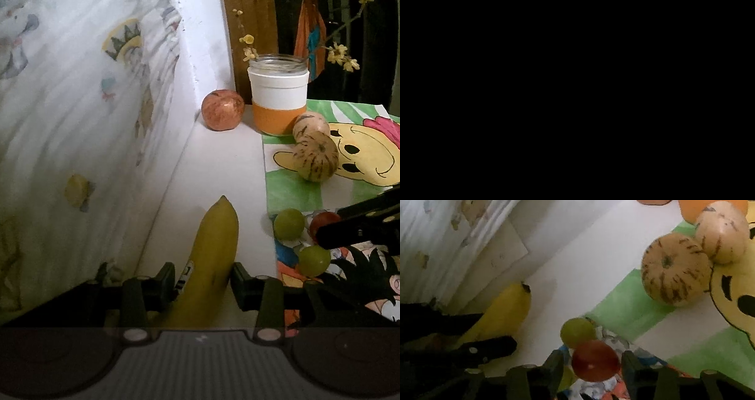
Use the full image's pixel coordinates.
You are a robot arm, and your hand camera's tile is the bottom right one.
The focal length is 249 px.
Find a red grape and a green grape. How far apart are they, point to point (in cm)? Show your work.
Red grape: at (596, 360), depth ≈ 13.8 cm
Green grape: at (577, 331), depth ≈ 18.5 cm
Difference across the image ≈ 1.7 cm
Depth difference = 18.5 - 13.8 = 4.7 cm
Total distance = √(difference across the image² + depth difference²) = √(1.7² + 4.7²) = 5.0 cm
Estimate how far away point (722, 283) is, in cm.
18.4
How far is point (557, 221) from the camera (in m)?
0.284
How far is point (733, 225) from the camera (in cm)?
16.3
